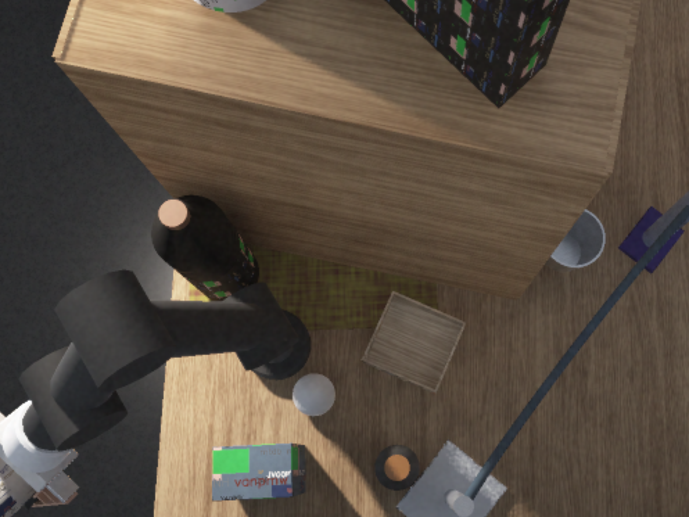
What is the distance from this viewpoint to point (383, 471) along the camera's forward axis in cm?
106.8

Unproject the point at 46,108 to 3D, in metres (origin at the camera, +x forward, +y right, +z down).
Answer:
(2.131, -0.687, -0.347)

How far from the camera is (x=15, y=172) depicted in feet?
6.889

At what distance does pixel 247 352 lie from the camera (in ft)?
3.361

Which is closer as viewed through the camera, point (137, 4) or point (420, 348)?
point (137, 4)

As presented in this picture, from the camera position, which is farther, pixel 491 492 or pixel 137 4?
pixel 491 492

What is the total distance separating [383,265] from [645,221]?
15.13 inches

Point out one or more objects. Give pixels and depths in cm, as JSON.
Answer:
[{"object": "bottle", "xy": [204, 247], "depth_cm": 101.7}, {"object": "box", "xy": [258, 471], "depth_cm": 105.7}, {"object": "cup", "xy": [580, 244], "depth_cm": 124.3}]

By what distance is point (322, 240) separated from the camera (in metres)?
1.145

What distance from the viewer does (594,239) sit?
1.192m

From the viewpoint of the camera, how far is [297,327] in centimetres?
121.2

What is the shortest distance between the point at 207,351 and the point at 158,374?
1113 mm

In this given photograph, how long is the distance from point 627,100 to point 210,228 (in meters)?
0.670

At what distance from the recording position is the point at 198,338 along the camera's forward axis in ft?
2.847

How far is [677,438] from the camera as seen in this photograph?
1.182 meters

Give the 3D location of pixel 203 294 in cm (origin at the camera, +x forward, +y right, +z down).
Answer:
(126.6, -19.6, 5.1)

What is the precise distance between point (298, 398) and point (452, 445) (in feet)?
0.709
